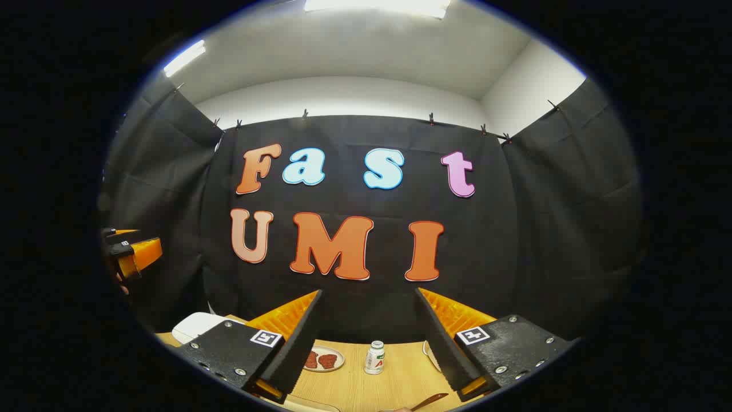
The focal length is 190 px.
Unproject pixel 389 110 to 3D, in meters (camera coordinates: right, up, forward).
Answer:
(0.214, 1.099, 1.543)

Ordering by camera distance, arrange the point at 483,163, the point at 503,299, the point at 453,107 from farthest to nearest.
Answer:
the point at 453,107 > the point at 483,163 > the point at 503,299

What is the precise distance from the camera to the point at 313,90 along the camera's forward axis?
1.53 m

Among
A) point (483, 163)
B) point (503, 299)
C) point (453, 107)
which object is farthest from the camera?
point (453, 107)

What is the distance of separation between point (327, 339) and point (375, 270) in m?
0.48

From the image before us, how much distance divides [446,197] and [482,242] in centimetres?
32.0

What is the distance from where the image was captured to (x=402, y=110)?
5.102 feet

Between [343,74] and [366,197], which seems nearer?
[366,197]

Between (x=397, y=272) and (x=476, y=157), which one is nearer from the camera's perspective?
(x=397, y=272)

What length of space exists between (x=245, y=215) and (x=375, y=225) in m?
0.66

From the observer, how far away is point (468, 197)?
82.7cm

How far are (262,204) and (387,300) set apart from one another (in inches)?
30.63

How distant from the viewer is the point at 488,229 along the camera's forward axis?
0.78m

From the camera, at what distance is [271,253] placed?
75.2cm

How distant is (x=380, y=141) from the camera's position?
889 millimetres

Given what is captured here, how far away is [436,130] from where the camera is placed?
925mm

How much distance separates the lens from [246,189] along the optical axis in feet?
2.66

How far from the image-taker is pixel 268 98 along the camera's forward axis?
1.42 metres

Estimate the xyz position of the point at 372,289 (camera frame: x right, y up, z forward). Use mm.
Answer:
(18, -393, 728)

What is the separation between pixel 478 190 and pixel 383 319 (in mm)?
869

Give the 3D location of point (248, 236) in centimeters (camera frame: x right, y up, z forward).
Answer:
(-59.6, -15.3, 76.3)

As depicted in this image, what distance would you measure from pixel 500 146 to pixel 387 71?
1.73 m

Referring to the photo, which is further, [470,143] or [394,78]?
[394,78]
